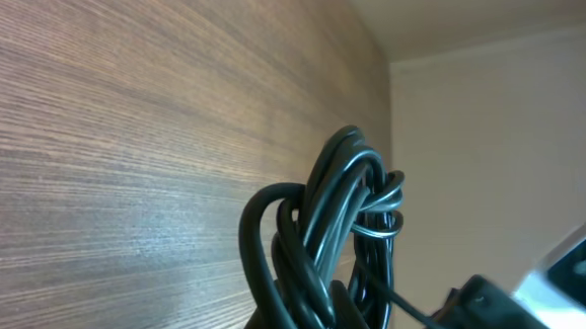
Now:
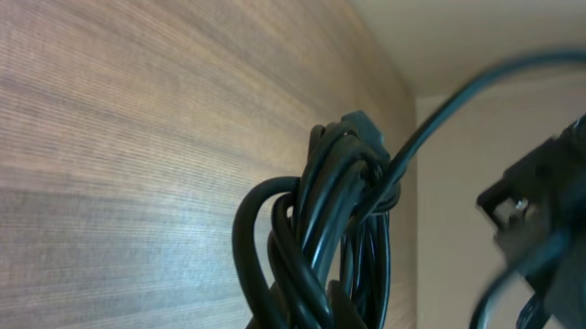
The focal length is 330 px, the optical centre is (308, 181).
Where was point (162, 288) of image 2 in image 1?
[90, 256]
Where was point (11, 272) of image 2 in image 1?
out of view
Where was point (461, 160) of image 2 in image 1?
[436, 125]
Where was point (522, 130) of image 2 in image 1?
[496, 92]
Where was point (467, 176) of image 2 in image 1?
[442, 141]
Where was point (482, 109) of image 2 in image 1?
[456, 72]
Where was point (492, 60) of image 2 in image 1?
[465, 18]
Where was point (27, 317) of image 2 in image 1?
out of view
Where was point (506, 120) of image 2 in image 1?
[480, 83]
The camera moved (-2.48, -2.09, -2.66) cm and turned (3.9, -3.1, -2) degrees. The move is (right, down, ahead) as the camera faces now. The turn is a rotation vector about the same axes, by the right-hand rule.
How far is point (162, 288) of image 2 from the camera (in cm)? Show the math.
In image 1: (90, 256)
Lens distortion: small
Without the rotation = (90, 256) rotated by (-3.9, 3.1, 2) degrees = (109, 270)
Shift in x = 109 - 162 = -53 px
Pixels from centre = 109 - 308 = -199 px
Depth = (focal length * move right - pixels from centre * move ahead) / shift = (330 * (-2.48) - (-199) * (-2.66)) / (-53) = (-818.4 - 529.34) / (-53) = -1347.74 / (-53) = 25.4 cm
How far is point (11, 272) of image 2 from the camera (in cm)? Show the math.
In image 1: out of view, so can't triangulate
Depth by eye: about 17.4 cm
